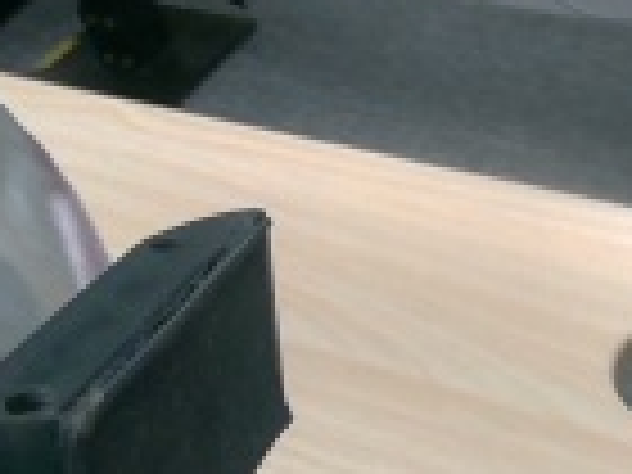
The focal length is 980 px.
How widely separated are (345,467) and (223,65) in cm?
144.9

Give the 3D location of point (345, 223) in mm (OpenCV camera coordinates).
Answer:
(15, -6, 474)

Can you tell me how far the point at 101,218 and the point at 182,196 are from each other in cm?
3.9

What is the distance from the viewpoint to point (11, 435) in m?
0.070

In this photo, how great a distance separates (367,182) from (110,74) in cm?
135.4

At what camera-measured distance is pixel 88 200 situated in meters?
0.531

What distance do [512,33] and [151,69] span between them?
2.012ft

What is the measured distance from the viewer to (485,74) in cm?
159.6

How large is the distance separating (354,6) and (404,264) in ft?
4.726

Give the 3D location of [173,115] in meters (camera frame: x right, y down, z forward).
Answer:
(-0.073, -0.067, 0.565)

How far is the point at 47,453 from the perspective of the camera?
0.070 m

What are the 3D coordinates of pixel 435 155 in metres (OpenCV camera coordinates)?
(0.180, -0.122, 1.486)

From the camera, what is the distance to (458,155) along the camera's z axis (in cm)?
147.5

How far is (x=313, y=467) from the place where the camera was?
0.386 m

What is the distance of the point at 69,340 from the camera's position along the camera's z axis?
0.264 ft

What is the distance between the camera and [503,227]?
446 mm

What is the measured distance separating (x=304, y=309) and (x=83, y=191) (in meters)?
0.153

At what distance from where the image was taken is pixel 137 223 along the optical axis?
1.669ft
